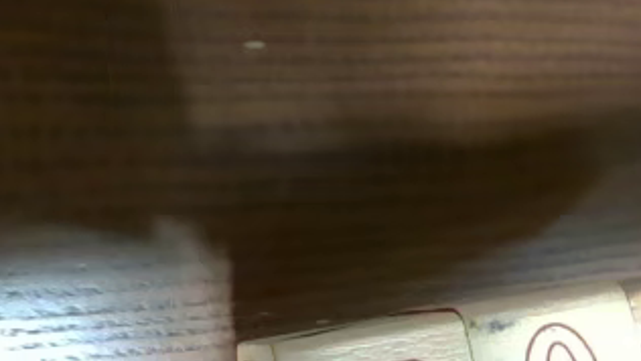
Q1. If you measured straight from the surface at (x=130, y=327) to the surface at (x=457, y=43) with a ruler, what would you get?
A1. ~8.2 centimetres.

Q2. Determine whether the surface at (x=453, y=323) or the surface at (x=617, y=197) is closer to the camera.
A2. The surface at (x=453, y=323).

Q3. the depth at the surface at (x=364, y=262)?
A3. ~13.6 centimetres.

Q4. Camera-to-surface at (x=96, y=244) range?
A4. ~10.9 centimetres.

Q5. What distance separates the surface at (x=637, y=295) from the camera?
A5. ~11.0 centimetres.

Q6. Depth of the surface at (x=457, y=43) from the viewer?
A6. ~13.1 centimetres.

